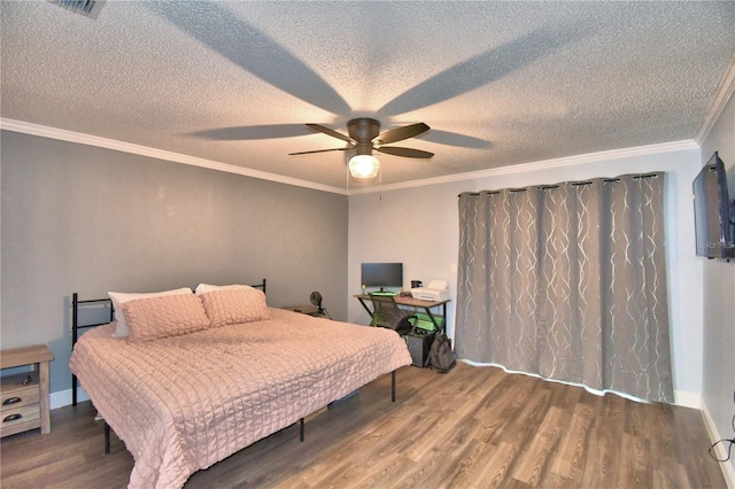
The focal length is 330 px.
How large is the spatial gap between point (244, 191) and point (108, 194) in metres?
1.39

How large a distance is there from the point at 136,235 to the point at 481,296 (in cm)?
388

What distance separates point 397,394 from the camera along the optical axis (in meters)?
3.29

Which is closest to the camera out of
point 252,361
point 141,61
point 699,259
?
point 141,61

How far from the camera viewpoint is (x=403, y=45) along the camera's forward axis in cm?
164

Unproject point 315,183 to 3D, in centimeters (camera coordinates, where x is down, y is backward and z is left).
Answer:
(-92, -501, 79)

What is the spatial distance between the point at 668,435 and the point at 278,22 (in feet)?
12.5

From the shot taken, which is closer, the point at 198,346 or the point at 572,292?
the point at 198,346

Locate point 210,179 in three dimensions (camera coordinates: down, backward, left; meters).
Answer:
(-0.76, -3.89, 1.83)

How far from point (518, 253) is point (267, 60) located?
10.8ft

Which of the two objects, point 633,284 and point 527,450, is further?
point 633,284

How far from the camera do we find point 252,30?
1.55 metres

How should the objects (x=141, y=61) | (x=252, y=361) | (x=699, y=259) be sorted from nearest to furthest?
(x=141, y=61) < (x=252, y=361) < (x=699, y=259)

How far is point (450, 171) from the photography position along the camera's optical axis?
425 centimetres

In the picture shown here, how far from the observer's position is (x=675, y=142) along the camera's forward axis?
3047 mm

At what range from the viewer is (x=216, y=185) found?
12.9 feet

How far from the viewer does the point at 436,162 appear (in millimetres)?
3844

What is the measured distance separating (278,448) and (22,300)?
2.45m

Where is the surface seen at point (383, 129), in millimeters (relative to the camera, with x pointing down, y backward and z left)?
(-955, -2756, -128)

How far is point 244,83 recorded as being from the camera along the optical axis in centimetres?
203

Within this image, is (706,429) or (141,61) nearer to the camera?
(141,61)

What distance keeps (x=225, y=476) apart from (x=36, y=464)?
126 centimetres

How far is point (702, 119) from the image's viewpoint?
8.25 feet
